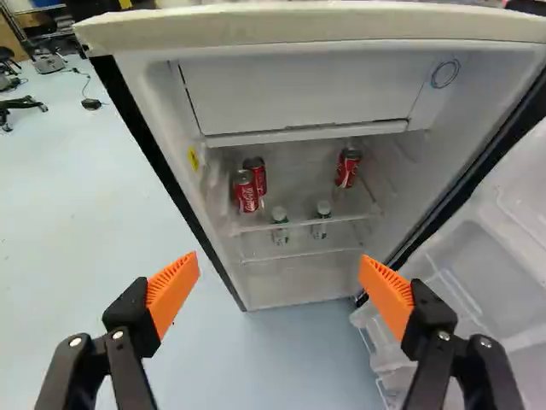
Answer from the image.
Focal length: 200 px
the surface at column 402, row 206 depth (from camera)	45.5 cm.
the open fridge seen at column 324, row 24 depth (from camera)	16.2 cm.
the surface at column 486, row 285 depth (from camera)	26.6 cm.
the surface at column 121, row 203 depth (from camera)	108.3 cm.
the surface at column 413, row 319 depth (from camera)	11.1 cm.
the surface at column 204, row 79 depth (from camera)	24.6 cm.
